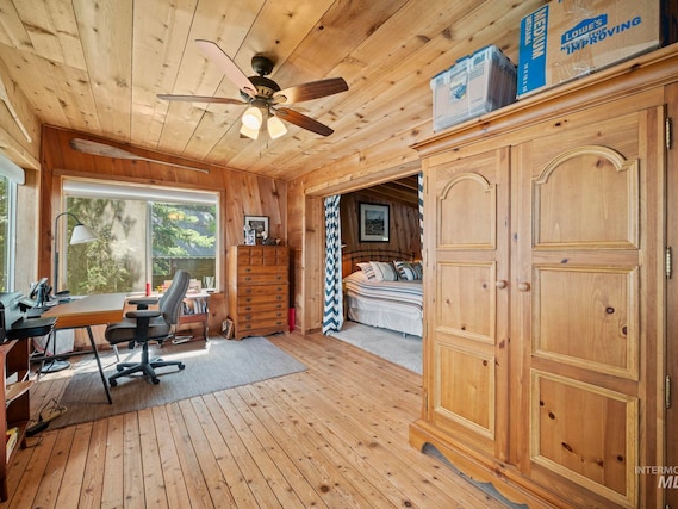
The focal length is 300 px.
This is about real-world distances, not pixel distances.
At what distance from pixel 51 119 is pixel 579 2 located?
4549mm

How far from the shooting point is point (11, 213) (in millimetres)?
3021

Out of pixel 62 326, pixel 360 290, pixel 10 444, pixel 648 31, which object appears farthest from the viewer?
pixel 360 290

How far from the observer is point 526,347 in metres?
1.38

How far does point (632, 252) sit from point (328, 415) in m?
2.04

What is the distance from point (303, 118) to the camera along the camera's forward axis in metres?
2.14

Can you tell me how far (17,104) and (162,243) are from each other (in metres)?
2.02

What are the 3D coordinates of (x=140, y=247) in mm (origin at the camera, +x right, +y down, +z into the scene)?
(-2680, -98, 4060)

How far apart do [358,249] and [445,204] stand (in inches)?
163

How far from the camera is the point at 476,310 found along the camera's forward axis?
1582mm

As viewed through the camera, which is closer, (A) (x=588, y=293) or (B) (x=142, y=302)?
(A) (x=588, y=293)

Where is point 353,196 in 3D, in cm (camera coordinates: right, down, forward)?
(28, -112, 577)

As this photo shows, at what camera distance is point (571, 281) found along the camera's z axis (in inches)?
49.2

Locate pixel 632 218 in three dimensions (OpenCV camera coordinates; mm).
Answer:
(1062, -130, 1088)

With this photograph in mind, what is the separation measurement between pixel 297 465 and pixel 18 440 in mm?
1652

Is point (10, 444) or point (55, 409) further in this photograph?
point (55, 409)

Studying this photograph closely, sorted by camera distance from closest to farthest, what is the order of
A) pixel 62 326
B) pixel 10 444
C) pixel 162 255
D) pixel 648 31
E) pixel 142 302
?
1. pixel 648 31
2. pixel 10 444
3. pixel 62 326
4. pixel 142 302
5. pixel 162 255

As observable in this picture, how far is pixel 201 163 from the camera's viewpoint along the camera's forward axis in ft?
14.2

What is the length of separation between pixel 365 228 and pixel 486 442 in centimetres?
460

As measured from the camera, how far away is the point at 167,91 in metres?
2.41

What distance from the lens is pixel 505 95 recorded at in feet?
5.16

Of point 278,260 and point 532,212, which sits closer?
point 532,212

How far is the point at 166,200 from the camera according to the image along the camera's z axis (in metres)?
4.18
